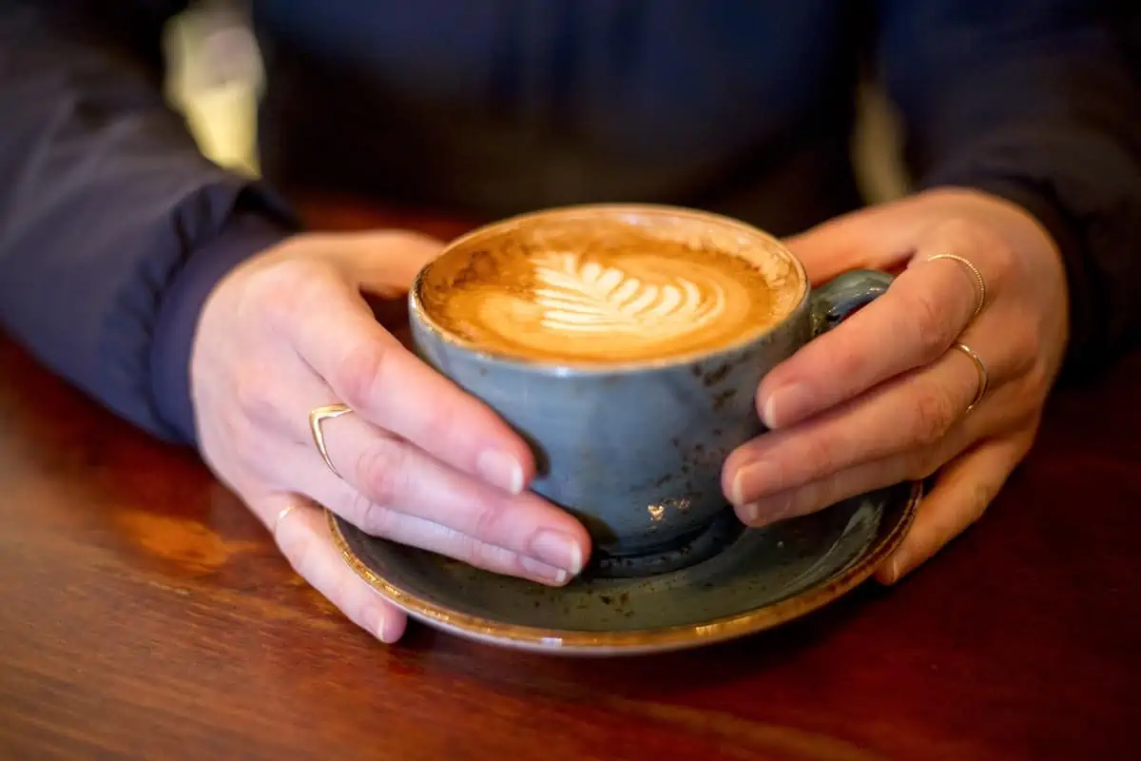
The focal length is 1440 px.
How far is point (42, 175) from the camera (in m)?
0.504
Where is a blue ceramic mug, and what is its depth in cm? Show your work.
Position in the image: (643, 410)
Endpoints: (530, 440), (889, 283)
Size in the image = sqrt((889 - 530)^2 + (440 - 283)^2) = 392 px
Physical size ≈ 9.3 cm
Depth = focal length * physical size / size in the image = 1440 * 9.3 / 392 = 34.2 cm
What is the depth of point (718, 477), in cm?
35.3
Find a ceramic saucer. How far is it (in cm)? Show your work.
Position in the image: (654, 601)
Endpoints: (380, 593), (900, 537)
Size in the image = sqrt((900 - 380)^2 + (593 - 537)^2) = 523 px
Physical size ≈ 12.8 cm
Depth = focal length * physical size / size in the image = 1440 * 12.8 / 523 = 35.2 cm
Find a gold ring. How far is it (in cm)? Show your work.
Position in the image: (319, 435)
Endpoints: (326, 404), (333, 474)
Size in the image = sqrt((333 - 326)^2 + (474 - 404)^2) = 70 px
Physical size ≈ 1.8 cm
Depth = focal length * physical size / size in the image = 1440 * 1.8 / 70 = 37.0 cm
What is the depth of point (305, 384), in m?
0.386
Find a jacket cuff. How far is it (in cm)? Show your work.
Position in the image: (189, 309)
Endpoints: (158, 412), (244, 211)
Size in the image = sqrt((244 - 158)^2 + (412 - 211)^2) = 219 px
Physical size ≈ 6.8 cm
Depth = focal length * physical size / size in the image = 1440 * 6.8 / 219 = 44.7 cm
